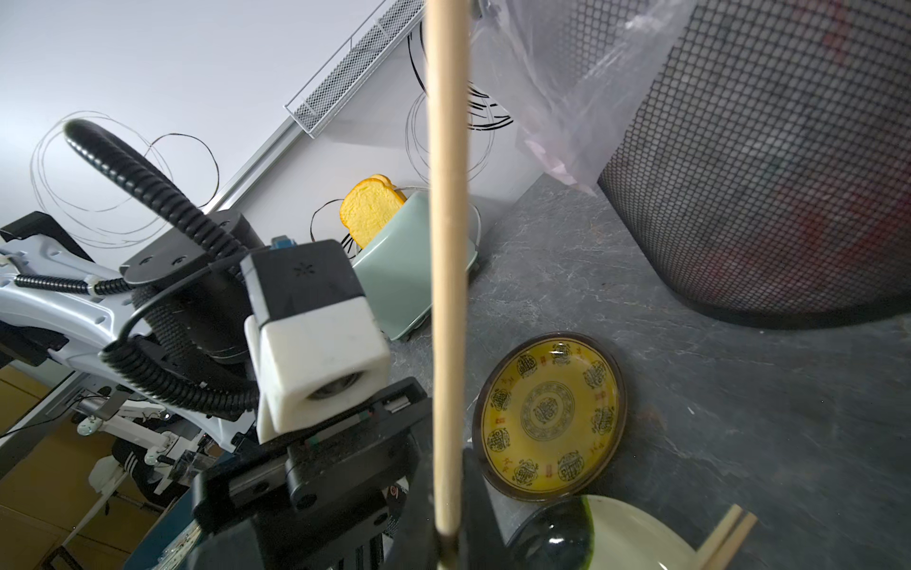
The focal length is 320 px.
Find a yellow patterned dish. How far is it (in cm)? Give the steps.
Pixel: (548, 422)
Edges: (472, 435), (625, 397)
Span in pixels = sqrt((625 - 472)**2 + (435 - 397)**2) = 158 px
Actual span ~ 14.5 cm
Depth = focal length * actual span / span in pixels = 320 * 14.5 / 158 = 29.4 cm
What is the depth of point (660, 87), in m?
0.146
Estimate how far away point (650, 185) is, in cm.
18.7
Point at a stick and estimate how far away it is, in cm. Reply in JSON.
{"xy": [447, 20], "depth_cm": 3.8}
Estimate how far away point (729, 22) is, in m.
0.121
